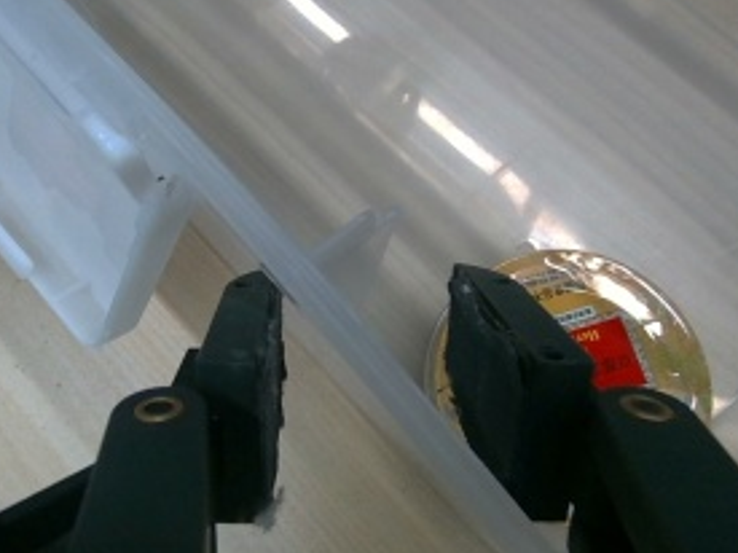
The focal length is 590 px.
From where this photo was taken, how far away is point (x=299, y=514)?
6.4 inches.

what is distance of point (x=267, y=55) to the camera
7.8 inches.

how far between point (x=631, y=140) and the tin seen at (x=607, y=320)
3.3 inches.

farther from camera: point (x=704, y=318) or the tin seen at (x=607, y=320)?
Point (x=704, y=318).

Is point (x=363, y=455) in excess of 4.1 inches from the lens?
Yes.

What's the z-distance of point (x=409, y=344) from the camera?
7.0 inches.

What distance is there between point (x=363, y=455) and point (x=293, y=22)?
5.8 inches.

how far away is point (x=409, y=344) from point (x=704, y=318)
3.5 inches.

